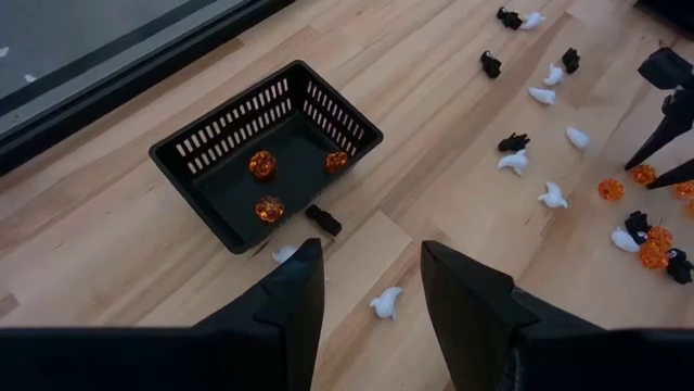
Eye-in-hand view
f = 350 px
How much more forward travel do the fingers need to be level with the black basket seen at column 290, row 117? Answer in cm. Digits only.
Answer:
26.6
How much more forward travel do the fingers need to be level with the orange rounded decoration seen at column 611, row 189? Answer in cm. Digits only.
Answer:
25.3
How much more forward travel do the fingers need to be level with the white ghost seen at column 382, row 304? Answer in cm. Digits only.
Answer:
14.3
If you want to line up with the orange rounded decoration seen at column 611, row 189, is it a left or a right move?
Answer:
right
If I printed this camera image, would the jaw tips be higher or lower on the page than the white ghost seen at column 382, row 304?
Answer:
higher
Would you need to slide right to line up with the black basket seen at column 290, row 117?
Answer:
nope
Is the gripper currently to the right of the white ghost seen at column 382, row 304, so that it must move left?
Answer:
nope
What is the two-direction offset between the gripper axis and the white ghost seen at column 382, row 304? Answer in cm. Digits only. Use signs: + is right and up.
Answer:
1.6, -12.3
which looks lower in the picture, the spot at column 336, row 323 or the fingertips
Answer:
the spot at column 336, row 323
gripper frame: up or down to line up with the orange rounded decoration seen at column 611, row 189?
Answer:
down
